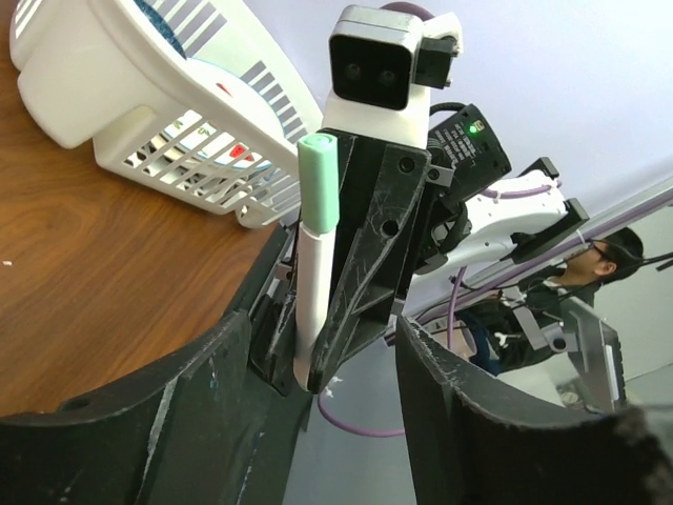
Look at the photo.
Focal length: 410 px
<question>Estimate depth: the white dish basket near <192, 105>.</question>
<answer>35.9 cm</answer>
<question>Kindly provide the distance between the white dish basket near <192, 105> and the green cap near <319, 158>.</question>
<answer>29.0 cm</answer>
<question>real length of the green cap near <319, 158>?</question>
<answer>3.2 cm</answer>
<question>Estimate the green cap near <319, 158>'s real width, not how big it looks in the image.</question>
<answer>1.2 cm</answer>
